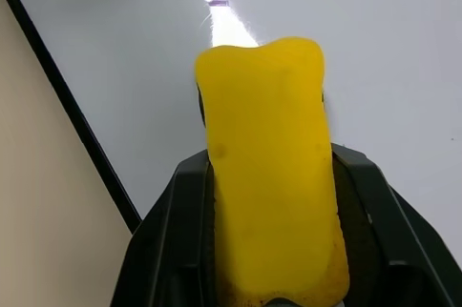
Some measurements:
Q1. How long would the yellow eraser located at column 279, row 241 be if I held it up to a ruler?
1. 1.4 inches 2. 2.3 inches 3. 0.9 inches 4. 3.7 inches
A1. 2

